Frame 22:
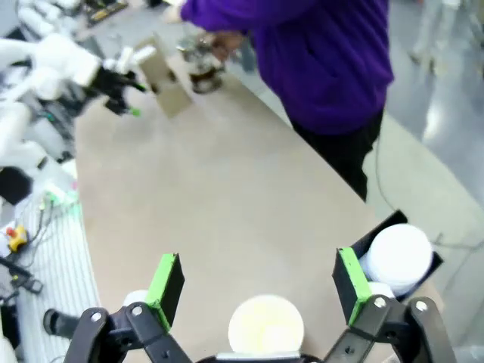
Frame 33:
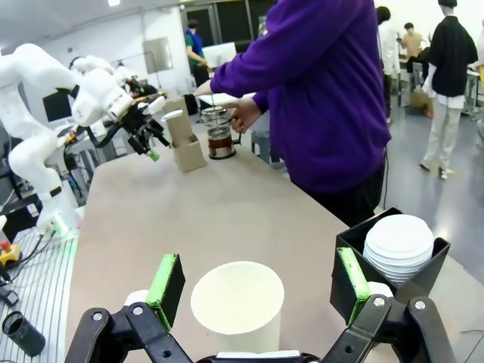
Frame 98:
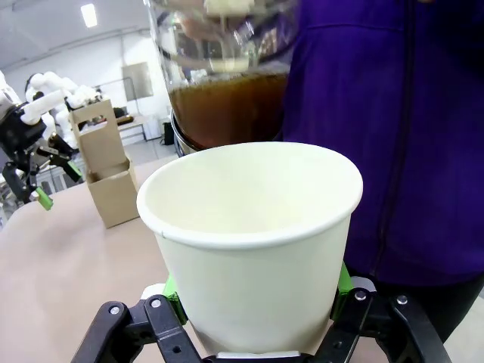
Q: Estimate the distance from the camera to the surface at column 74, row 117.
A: 438 mm
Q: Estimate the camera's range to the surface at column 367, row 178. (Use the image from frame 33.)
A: 658 mm
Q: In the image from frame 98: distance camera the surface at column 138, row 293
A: 303 mm
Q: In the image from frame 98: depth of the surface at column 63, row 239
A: 456 mm
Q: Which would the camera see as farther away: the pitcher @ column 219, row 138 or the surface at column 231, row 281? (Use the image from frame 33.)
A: the pitcher @ column 219, row 138
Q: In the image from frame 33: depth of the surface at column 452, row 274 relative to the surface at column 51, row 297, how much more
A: 668 mm
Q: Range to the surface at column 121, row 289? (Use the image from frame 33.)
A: 484 mm
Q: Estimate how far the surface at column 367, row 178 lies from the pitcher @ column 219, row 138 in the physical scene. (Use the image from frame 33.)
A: 501 mm
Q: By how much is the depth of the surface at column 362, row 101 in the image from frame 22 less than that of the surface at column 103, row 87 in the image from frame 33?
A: 138 mm
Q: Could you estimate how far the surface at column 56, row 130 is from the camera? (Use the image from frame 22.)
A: 2145 mm
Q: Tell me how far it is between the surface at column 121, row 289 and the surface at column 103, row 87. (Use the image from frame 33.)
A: 556 mm
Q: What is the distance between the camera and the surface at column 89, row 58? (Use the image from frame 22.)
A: 556 mm
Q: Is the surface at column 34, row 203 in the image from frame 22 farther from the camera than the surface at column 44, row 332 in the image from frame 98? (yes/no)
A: yes
